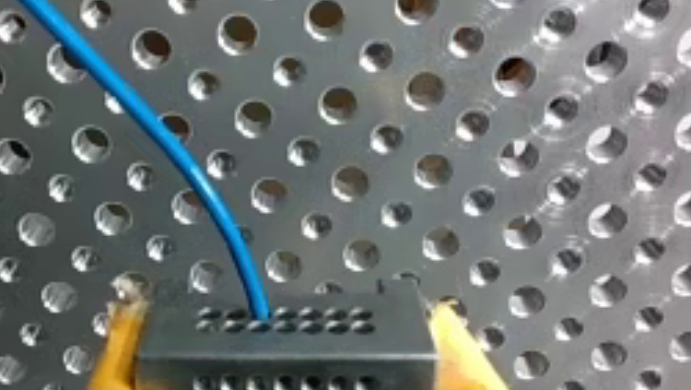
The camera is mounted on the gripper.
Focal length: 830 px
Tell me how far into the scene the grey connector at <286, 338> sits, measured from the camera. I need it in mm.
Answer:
115 millimetres
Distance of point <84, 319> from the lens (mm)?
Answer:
216 millimetres
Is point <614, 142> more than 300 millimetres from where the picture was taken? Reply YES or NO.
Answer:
NO
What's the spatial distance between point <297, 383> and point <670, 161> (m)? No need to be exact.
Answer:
0.13 metres
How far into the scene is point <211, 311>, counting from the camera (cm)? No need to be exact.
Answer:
12 centimetres
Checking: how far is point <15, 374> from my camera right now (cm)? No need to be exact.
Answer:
22 centimetres
